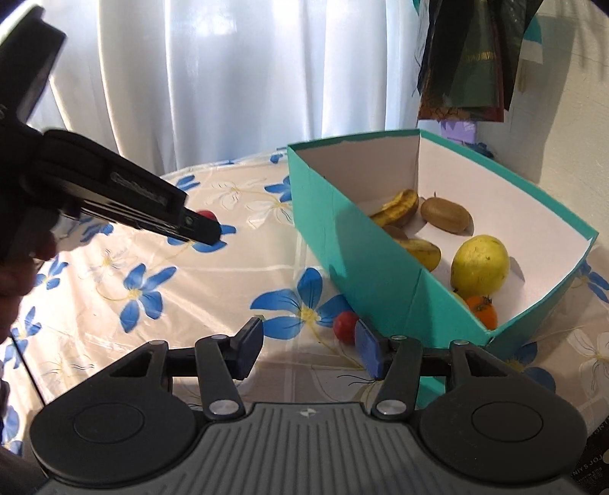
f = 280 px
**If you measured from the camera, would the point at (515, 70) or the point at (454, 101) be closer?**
the point at (515, 70)

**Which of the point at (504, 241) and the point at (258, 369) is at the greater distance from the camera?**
the point at (504, 241)

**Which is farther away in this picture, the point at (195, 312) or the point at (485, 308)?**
the point at (195, 312)

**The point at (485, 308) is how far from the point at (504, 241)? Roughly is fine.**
14 centimeters

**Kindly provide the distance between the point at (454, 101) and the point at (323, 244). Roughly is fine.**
35 centimeters

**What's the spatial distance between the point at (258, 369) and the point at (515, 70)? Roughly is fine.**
53 centimeters

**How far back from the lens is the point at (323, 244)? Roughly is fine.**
28 centimeters

